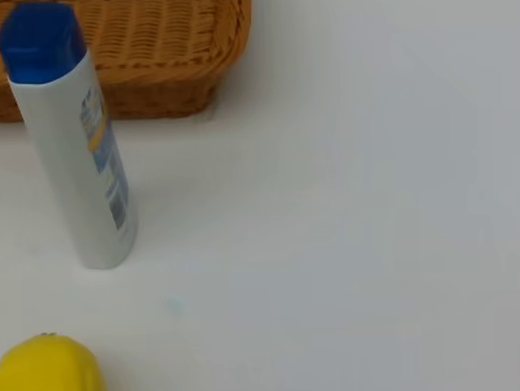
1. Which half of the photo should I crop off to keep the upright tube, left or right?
right
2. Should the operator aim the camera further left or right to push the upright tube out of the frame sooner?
right
